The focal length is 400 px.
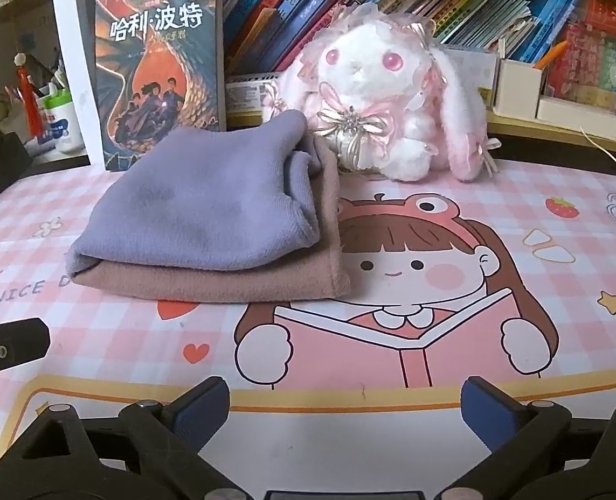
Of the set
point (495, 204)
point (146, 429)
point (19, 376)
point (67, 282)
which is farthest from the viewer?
point (495, 204)

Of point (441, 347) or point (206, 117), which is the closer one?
point (441, 347)

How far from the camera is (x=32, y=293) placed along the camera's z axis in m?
0.294

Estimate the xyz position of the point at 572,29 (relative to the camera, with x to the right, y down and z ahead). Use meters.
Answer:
(0.338, -0.305, 0.389)

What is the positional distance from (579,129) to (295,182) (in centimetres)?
40.7

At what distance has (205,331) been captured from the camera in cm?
24.9

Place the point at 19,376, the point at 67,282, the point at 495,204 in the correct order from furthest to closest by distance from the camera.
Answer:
the point at 495,204
the point at 67,282
the point at 19,376

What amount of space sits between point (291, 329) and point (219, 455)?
0.092 meters

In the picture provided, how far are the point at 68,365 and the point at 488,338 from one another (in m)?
0.276

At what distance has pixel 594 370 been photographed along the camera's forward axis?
195 mm

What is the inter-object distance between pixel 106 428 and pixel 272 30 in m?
0.511

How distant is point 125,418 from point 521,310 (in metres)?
0.247

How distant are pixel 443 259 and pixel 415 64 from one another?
185 mm

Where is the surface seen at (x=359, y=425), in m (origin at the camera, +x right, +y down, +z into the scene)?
(0.025, 0.089, 0.188)

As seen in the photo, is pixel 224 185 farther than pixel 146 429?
Yes

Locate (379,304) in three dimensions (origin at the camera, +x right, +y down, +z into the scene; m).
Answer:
(0.046, 0.035, 0.257)

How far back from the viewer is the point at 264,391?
210mm

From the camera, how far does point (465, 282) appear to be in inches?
10.55

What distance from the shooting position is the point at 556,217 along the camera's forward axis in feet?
1.090

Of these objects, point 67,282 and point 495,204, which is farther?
point 495,204

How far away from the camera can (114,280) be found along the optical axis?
0.263 m

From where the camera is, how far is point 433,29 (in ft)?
1.151

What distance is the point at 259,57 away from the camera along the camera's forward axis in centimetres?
49.0
